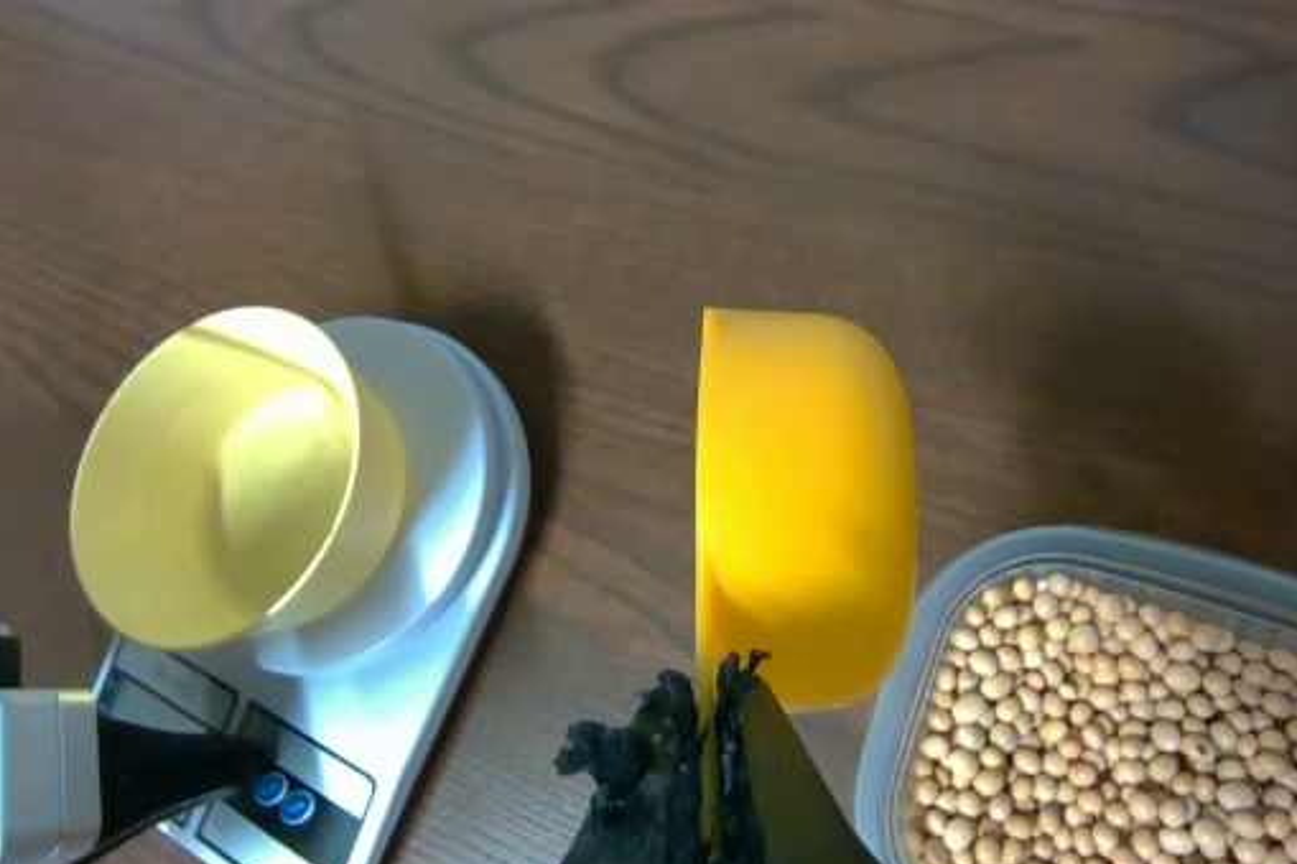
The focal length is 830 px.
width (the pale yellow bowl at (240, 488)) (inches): 5
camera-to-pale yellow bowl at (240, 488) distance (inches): 13
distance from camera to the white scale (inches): 12
